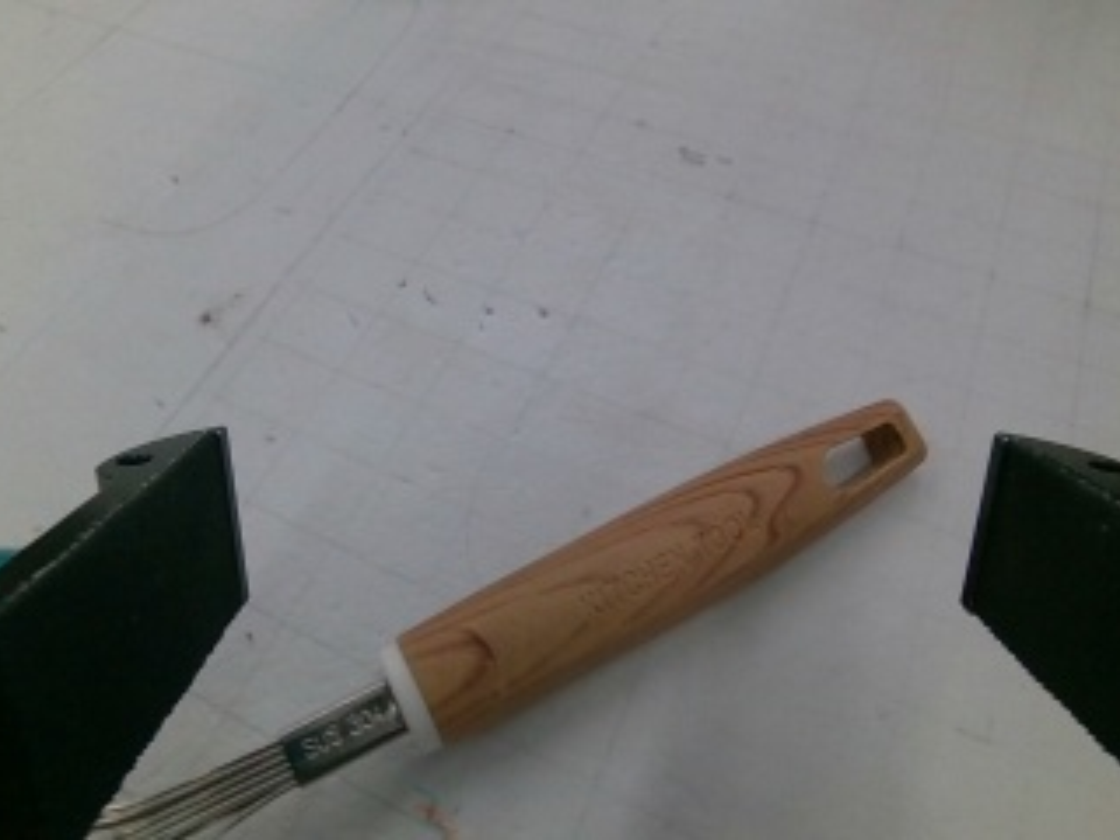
To fit around the wooden handle at (586,603), the fingers should spread 2.1 cm.
